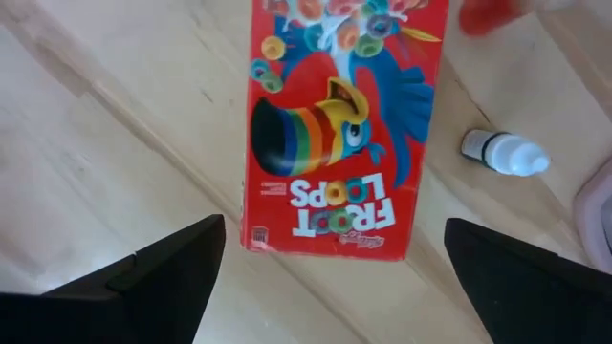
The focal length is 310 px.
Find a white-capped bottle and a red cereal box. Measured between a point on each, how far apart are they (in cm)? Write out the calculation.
White-capped bottle: pixel (505, 152), depth ≈ 13.1 cm
Red cereal box: pixel (340, 124), depth ≈ 12.3 cm
Gap across the image ≈ 7.2 cm
Depth gap = 13.1 − 12.3 = 0.8 cm
Straight-line distance = √(gap across the image² + depth gap²) = √(7.2² + 0.8²) = 7.2 cm
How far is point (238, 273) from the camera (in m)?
0.184
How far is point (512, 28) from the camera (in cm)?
15.1
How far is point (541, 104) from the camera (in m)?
0.159
